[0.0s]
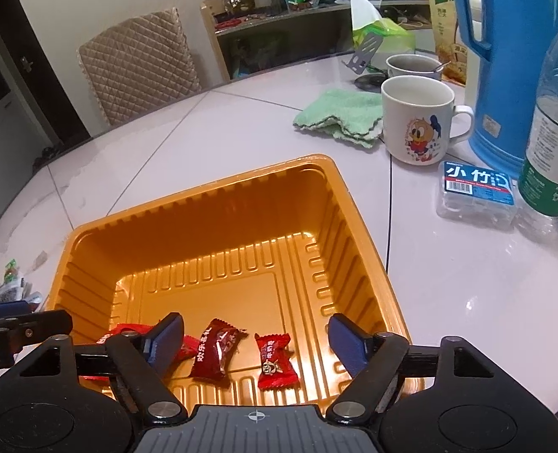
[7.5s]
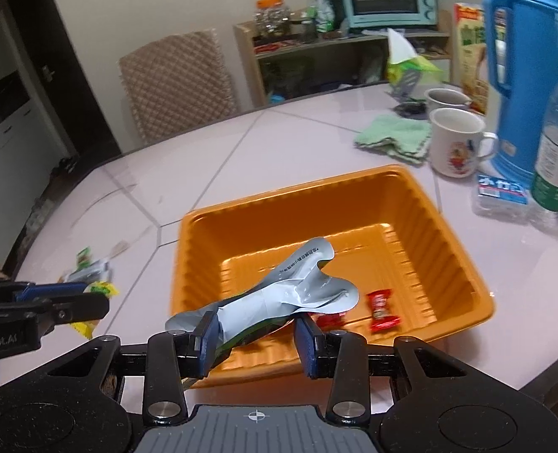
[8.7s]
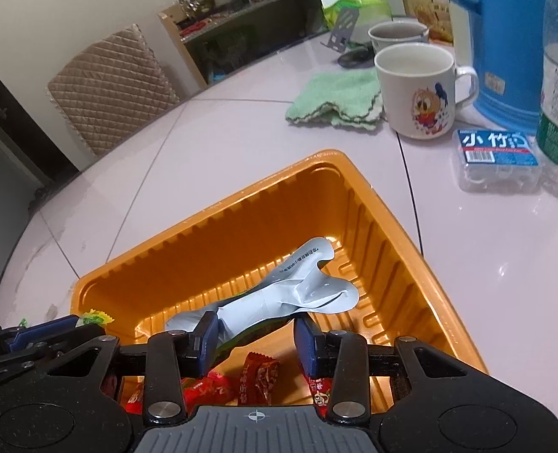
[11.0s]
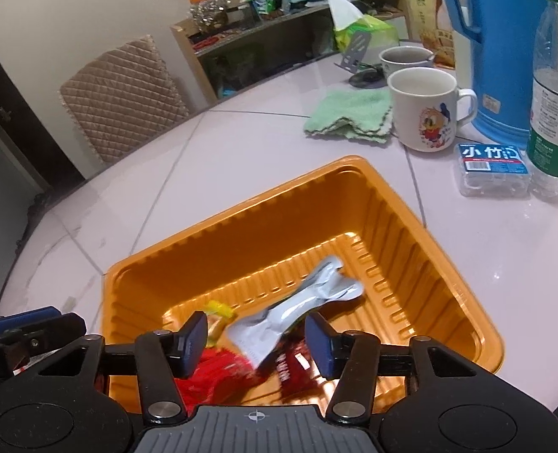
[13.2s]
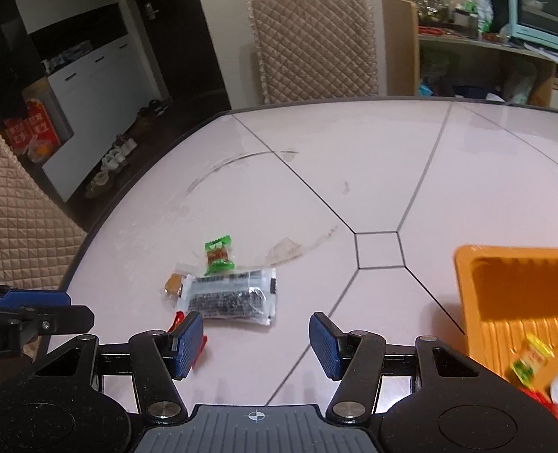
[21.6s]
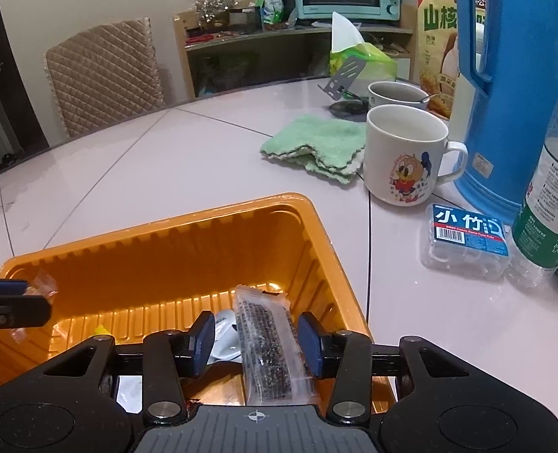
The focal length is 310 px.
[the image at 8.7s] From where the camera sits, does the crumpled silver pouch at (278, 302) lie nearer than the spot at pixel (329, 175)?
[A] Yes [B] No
[A]
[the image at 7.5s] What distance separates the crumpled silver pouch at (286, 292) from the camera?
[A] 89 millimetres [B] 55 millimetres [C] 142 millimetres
[C]
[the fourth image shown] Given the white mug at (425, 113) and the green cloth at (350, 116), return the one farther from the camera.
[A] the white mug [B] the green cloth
[B]
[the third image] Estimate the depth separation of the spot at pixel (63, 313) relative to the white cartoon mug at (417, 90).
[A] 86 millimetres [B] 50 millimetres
[A]
